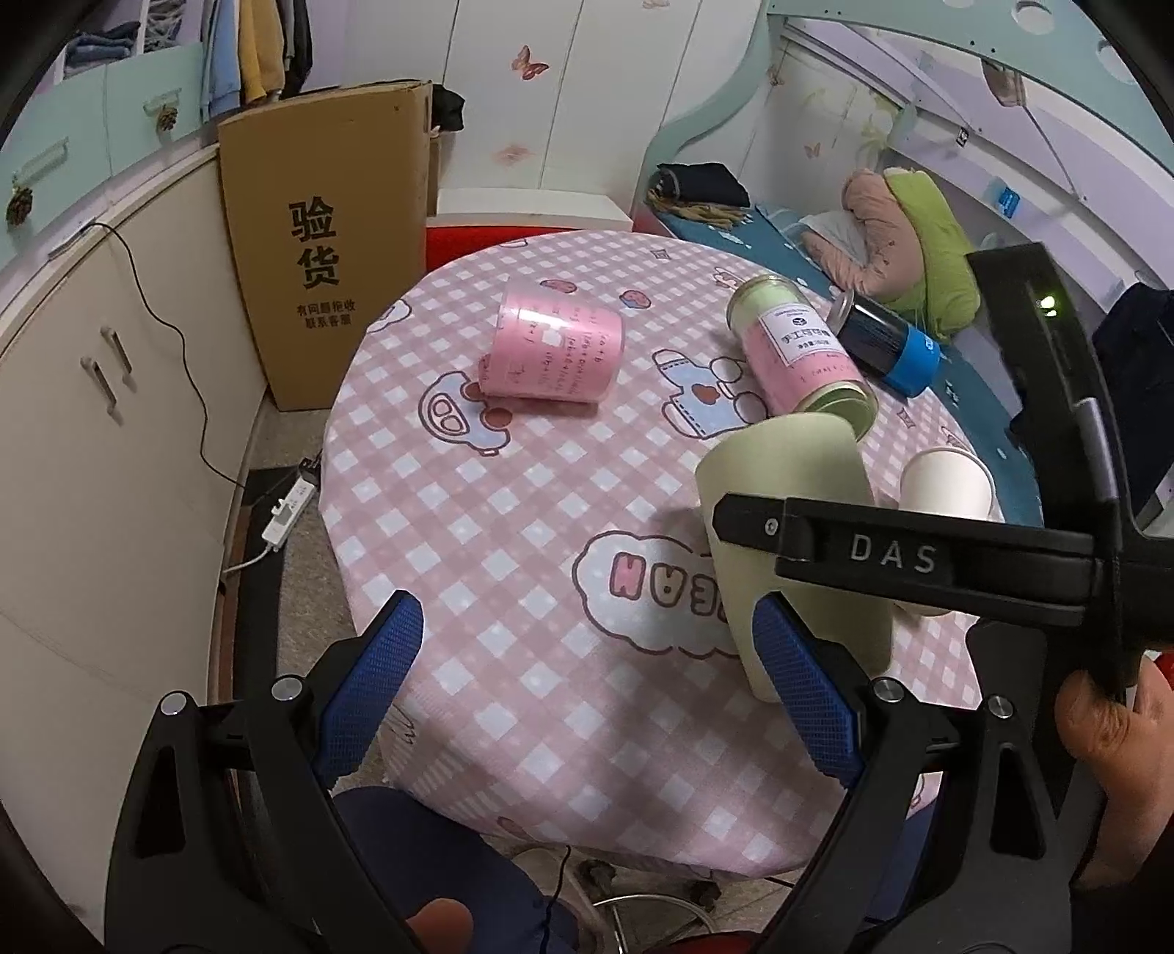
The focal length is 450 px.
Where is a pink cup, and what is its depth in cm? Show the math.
Position in the image: (556, 346)
Opposite edges: (494, 335), (619, 366)
Span in the image = √((619 − 494)² + (366 − 335)²) = 129 px
Real span ≈ 6.6 cm
Distance from the camera = focal length × real span / span in the image = 450 × 6.6 / 129 = 23.0 cm
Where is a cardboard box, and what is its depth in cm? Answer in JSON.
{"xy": [323, 177], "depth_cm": 64.4}
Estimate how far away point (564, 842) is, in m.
0.131
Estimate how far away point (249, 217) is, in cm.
64.1
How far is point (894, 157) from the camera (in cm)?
134.2
